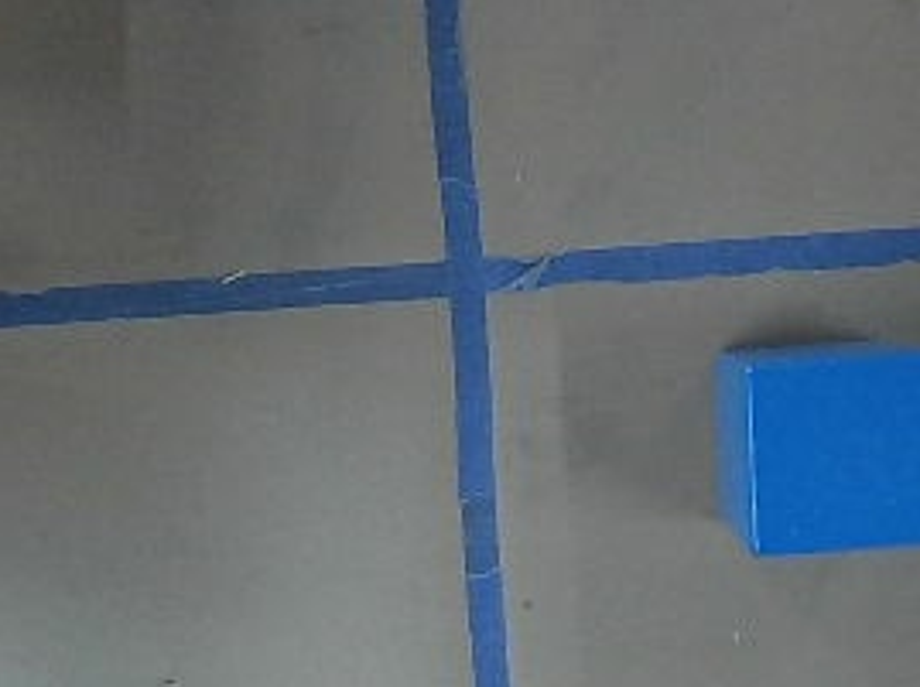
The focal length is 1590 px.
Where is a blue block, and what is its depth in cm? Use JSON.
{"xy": [832, 425], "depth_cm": 39.7}
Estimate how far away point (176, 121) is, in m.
0.430
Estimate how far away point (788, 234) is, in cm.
43.7
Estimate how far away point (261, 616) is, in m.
0.455
